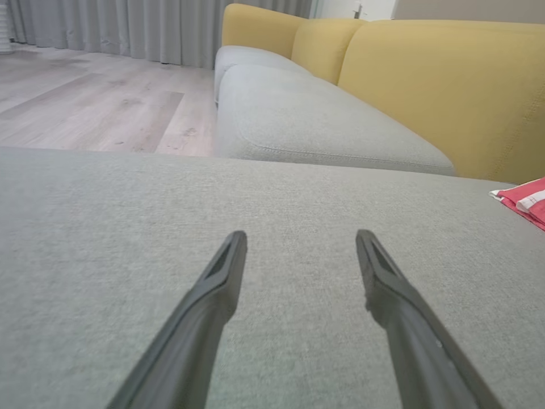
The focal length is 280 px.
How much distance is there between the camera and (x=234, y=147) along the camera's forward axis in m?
0.575

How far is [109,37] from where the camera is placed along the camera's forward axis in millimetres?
2999

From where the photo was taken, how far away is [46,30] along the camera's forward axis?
2.854m

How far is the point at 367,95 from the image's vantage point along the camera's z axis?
1.191 metres

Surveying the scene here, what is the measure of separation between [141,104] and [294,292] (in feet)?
6.158

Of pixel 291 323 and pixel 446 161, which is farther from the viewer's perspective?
pixel 446 161

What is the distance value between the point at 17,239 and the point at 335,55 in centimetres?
165.4

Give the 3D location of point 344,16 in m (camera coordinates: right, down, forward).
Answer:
(0.571, -1.485, 2.179)

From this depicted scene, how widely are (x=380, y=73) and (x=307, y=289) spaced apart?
117.1 cm

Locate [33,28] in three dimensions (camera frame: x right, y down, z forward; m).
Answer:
(-2.305, -1.701, 2.823)

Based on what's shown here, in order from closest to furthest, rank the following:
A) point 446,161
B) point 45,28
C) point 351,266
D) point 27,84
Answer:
point 351,266 → point 446,161 → point 27,84 → point 45,28

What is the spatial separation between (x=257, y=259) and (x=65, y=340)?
10.7cm

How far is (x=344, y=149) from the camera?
56.5 centimetres

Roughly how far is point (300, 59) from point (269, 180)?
7.040 feet

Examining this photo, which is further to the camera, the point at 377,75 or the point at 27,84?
the point at 27,84

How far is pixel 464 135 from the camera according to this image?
2.211 feet

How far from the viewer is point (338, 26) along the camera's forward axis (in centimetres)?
155.3

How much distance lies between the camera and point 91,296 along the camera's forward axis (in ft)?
0.503

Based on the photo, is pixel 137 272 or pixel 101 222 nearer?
pixel 137 272

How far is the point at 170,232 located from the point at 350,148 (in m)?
0.456

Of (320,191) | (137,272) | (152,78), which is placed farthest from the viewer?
(152,78)

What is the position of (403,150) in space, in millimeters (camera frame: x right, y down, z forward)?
(297, -124, 610)

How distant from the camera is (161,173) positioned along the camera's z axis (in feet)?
0.948
